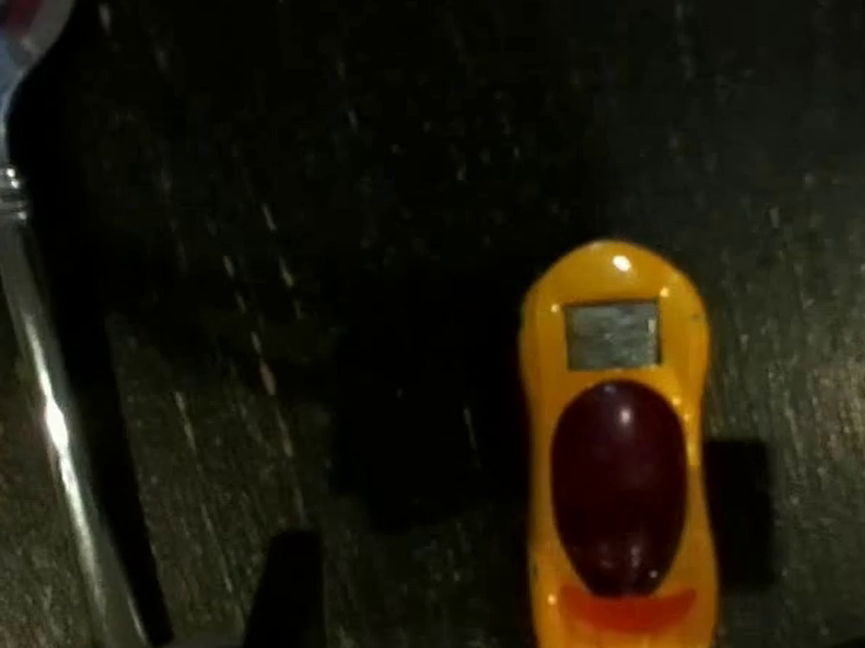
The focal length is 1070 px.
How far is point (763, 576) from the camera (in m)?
0.188
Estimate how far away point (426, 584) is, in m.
0.188
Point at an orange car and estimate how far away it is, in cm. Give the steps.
Position in the image: (617, 333)
Edges: (533, 470), (701, 465)
Size in the image = √((701 − 533)² + (470 − 465)²) = 168 px
Actual size ≈ 2.6 cm
Depth = focal length × actual size / size in the image = 1070 × 2.6 / 168 = 16.6 cm
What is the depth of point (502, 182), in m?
0.175
